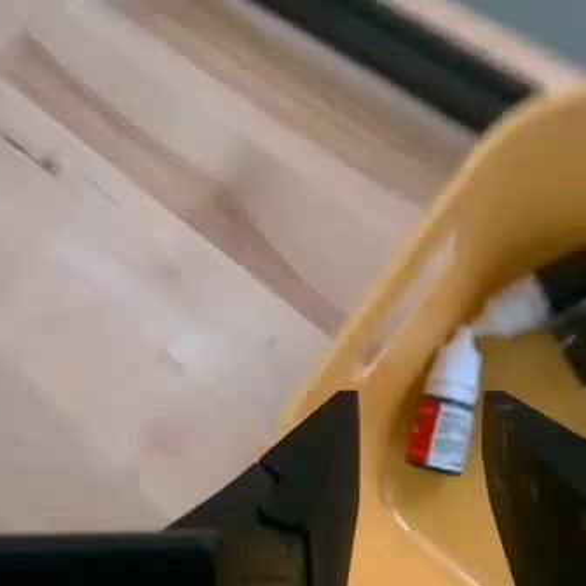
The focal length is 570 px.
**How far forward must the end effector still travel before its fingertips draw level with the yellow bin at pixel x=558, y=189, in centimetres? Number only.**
6.2

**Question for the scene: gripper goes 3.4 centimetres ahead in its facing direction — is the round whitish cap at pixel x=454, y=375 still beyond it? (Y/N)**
Y

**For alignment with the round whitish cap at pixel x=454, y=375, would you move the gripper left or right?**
right

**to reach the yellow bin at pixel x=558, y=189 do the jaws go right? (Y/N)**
Y

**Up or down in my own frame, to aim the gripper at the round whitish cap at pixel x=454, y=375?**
down

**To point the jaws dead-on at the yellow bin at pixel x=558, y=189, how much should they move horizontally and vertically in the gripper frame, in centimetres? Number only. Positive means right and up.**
(4.1, 3.4)

